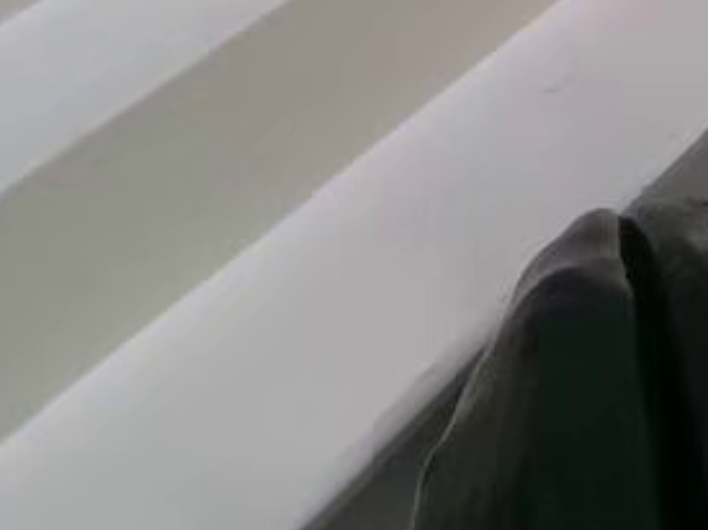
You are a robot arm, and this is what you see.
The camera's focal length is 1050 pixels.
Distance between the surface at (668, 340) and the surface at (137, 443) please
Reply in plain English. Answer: That's roughly 7 centimetres.
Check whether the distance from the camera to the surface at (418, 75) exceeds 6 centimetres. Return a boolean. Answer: true
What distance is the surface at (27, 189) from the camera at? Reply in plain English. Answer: Roughly 11 centimetres.
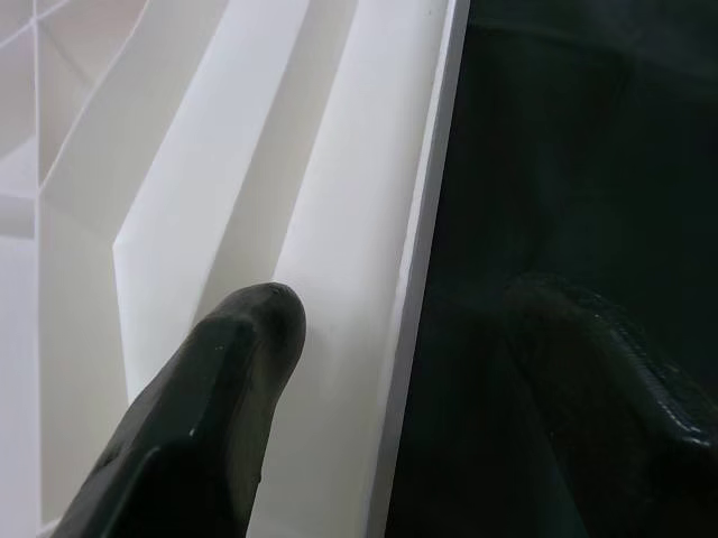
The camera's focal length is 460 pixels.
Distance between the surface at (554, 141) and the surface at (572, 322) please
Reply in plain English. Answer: That's roughly 9 centimetres.
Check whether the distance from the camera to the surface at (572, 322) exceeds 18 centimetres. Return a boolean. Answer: false
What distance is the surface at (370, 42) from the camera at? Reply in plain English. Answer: Roughly 17 centimetres.
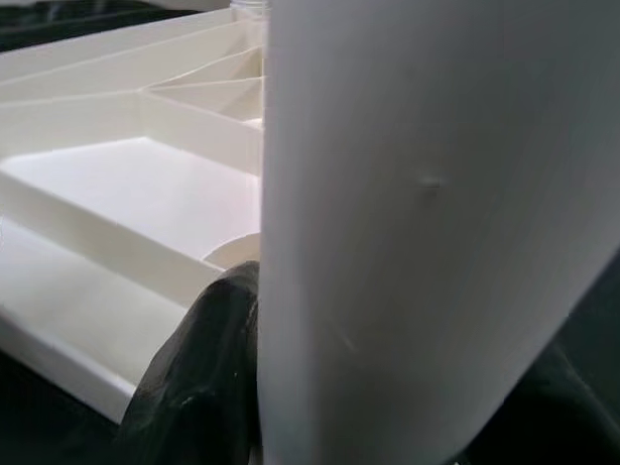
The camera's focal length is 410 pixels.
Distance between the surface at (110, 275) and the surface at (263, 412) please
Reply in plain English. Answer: That's roughly 13 centimetres.
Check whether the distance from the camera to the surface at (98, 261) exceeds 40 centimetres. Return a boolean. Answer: false
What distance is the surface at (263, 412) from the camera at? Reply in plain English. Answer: Roughly 6 centimetres.
